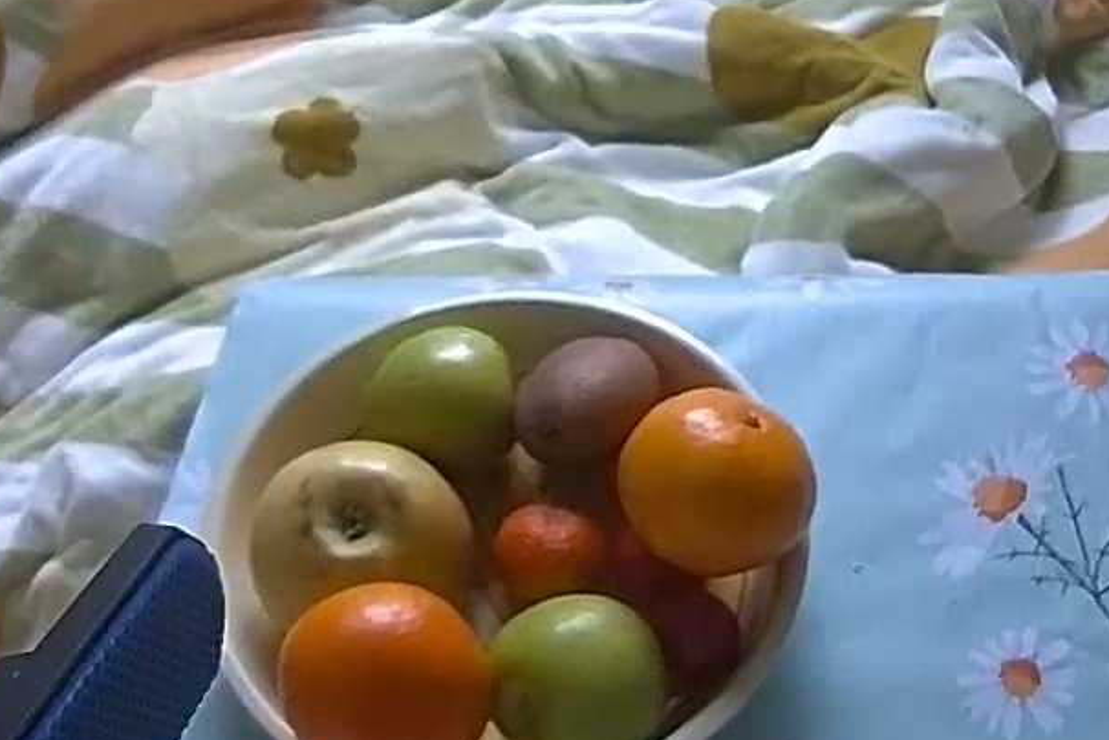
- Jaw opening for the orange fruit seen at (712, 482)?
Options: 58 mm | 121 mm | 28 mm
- 58 mm
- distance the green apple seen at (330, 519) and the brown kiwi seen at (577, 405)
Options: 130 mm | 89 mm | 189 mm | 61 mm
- 89 mm
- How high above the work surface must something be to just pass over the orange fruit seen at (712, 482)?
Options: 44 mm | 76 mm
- 76 mm
